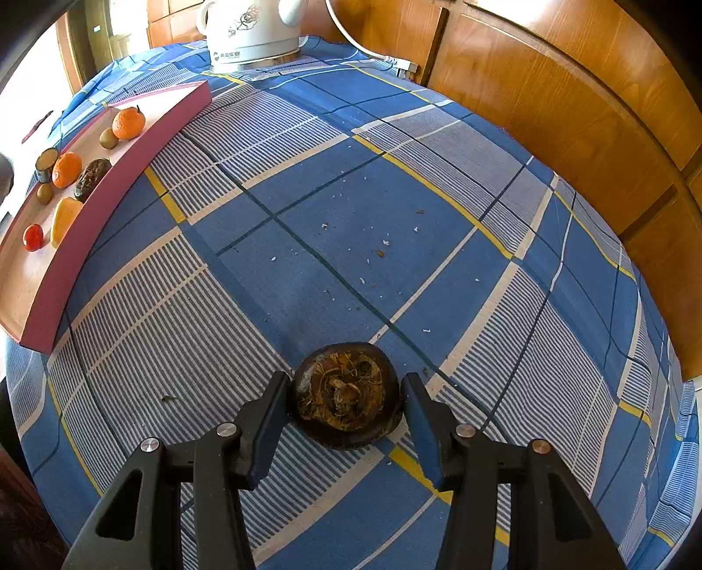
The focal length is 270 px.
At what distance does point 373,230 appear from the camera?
0.163 meters

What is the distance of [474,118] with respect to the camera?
25.3cm

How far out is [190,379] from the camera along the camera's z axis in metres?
0.114

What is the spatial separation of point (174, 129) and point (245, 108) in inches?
2.95

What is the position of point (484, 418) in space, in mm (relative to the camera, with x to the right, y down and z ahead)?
(76, 61, 124)

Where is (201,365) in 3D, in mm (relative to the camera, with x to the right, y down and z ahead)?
(-71, 29, 118)

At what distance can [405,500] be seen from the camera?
104 millimetres

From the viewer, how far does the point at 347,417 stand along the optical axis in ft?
0.328

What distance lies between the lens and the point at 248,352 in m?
0.125

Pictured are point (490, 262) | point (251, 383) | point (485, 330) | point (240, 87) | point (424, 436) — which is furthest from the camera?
point (240, 87)

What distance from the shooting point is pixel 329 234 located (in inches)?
6.21

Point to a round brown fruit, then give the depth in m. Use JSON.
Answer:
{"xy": [346, 394], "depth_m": 0.102}

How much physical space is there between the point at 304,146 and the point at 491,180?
17.0 cm

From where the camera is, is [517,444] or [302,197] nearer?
[517,444]

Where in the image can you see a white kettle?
(252, 32)

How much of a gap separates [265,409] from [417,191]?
17.4 centimetres

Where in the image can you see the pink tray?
(127, 169)

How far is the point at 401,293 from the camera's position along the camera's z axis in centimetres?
14.9

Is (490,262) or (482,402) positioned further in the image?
(490,262)

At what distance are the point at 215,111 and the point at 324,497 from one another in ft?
1.088
